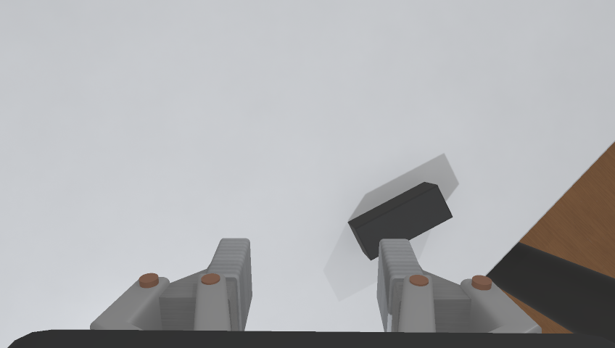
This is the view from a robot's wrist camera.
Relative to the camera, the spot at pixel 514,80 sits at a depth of 40 cm.
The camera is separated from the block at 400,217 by 37 cm.
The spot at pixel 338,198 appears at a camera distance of 40 cm.
